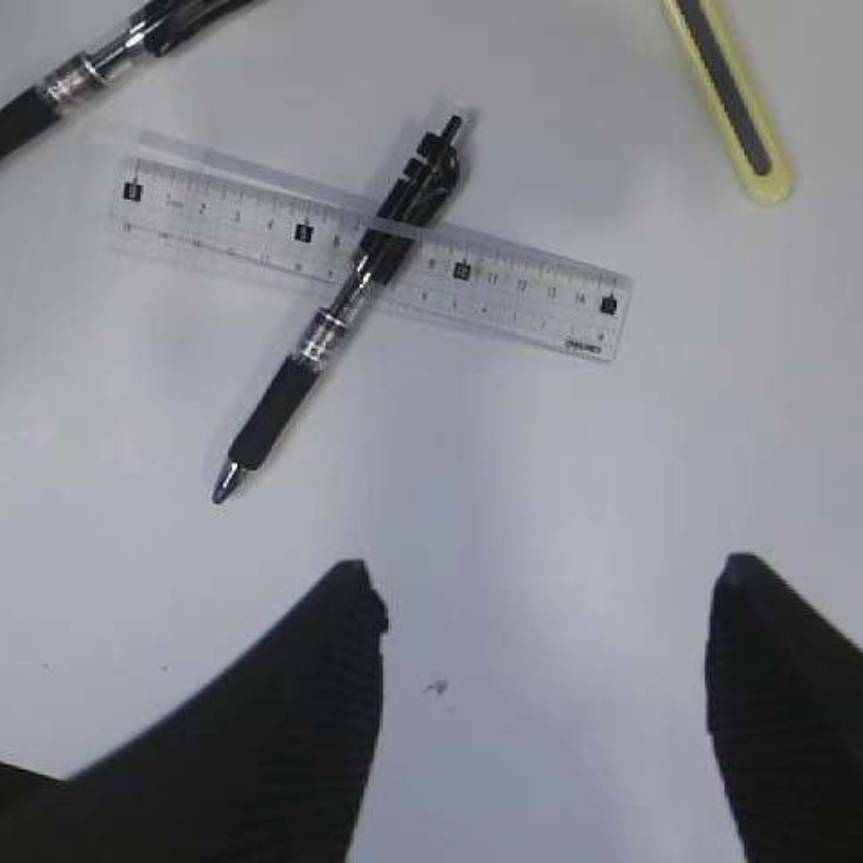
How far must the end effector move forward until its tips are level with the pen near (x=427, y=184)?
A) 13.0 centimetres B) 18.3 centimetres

B) 18.3 centimetres

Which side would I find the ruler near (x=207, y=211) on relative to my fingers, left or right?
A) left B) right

A) left

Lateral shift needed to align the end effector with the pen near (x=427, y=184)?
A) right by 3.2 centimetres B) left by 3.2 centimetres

B) left by 3.2 centimetres

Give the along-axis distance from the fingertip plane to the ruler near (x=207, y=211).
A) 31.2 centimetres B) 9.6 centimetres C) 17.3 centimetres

C) 17.3 centimetres

